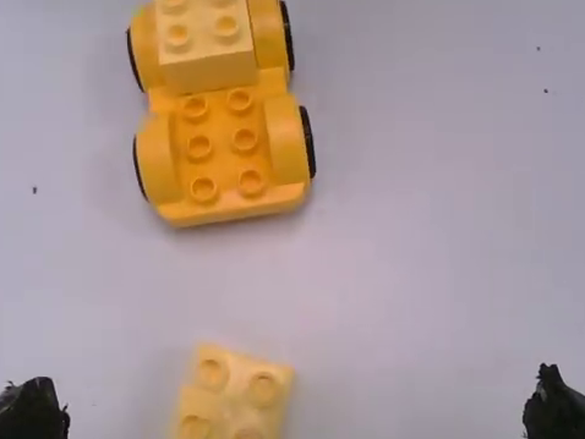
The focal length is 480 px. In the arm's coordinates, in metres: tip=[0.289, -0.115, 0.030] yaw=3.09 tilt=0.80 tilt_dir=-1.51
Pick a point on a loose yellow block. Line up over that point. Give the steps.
Loose yellow block: at (223, 437)
Spot straight below the gripper: (313, 405)
Offset right in the picture ≈ -0.025 m
Offset up in the picture ≈ -0.009 m
Picture right, in the arm's axes = (cos(yaw), sin(yaw)) = (cos(3.09), sin(3.09)) = (-0.999, 0.052)
Picture up, in the arm's axes = (-sin(yaw), cos(yaw)) = (-0.052, -0.999)
Move = offset right * picture right + offset up * picture up = -0.025 * (-0.999, 0.052) + (-0.009) * (-0.052, -0.999) = (0.025, 0.008) m
Goal = tip + move = (0.289, -0.115) + (0.025, 0.008) = (0.314, -0.107) m
Length of the move = sqrt(0.025^2 + 0.008^2) = 0.026 m
Already lined up (within 0.02 m)? 0.026 >= 0.02, so no
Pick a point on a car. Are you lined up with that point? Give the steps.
Car: at (285, 136)
Spot straight below the gripper: (313, 405)
Offset right in the picture ≈ -0.005 m
Offset up in the picture ≈ 0.082 m
Picture right, in the arm's axes = (cos(yaw), sin(yaw)) = (cos(3.09), sin(3.09)) = (-0.999, 0.052)
Picture up, in the arm's axes = (-sin(yaw), cos(yaw)) = (-0.052, -0.999)
Move = offset right * picture right + offset up * picture up = -0.005 * (-0.999, 0.052) + 0.082 * (-0.052, -0.999) = (0.001, -0.082) m
Goal = tip + move = (0.289, -0.115) + (0.001, -0.082) = (0.290, -0.197) m
Length of the move = sqrt(0.001^2 + (-0.082)^2) = 0.082 m
Lined up (within 0.02 m)? 0.082 >= 0.02, so no
